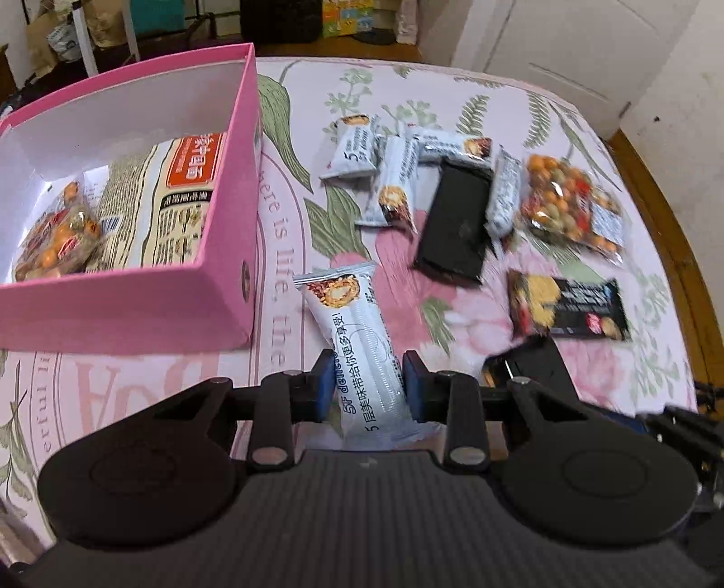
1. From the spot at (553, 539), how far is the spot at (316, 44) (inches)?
65.8 inches
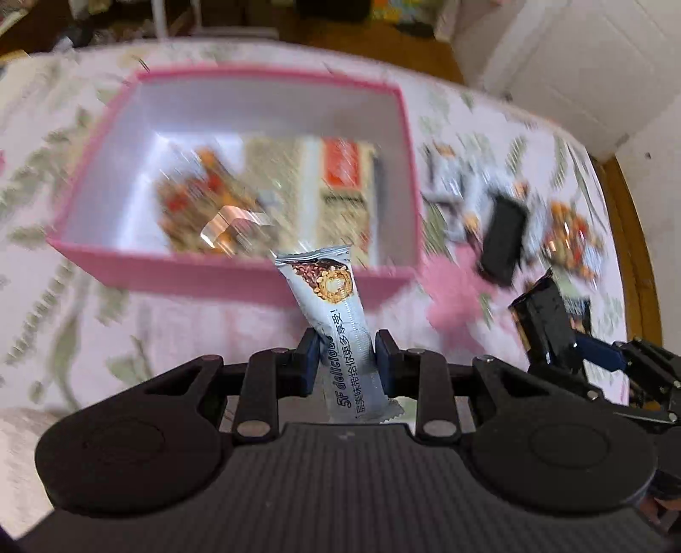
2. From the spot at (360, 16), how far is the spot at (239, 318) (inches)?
62.3 inches
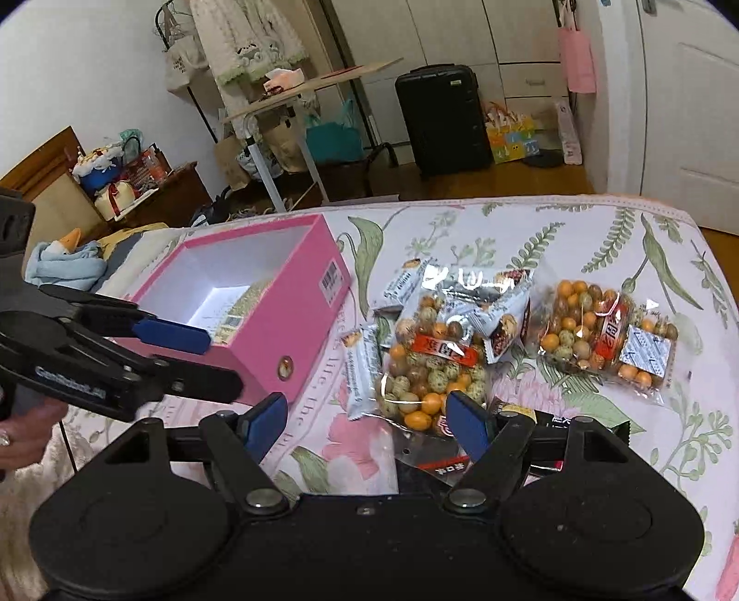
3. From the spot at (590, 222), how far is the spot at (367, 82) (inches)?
60.0 inches
